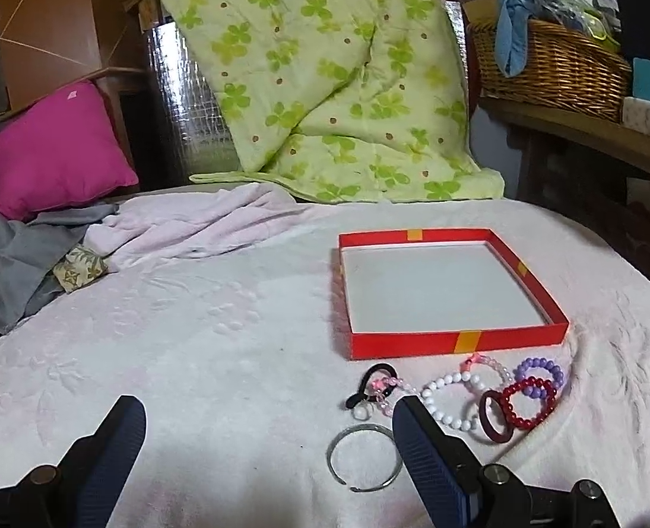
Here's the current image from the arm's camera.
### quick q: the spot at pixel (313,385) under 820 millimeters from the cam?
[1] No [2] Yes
2

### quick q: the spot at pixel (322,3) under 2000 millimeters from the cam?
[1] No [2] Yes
2

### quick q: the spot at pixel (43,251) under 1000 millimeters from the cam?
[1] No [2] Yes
2

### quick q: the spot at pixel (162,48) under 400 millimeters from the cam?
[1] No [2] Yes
1

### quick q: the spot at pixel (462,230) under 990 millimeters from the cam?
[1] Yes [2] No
1

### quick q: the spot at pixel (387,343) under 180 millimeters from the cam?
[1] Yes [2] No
2

